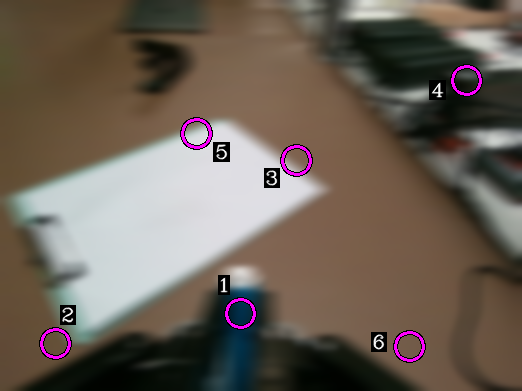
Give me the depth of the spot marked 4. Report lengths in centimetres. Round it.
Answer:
52 cm
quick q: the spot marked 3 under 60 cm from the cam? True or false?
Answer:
True
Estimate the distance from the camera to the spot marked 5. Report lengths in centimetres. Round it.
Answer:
49 cm
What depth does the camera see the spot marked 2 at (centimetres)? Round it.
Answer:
25 cm
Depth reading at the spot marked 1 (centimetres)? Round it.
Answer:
15 cm
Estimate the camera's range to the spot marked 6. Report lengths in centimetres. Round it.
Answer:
27 cm
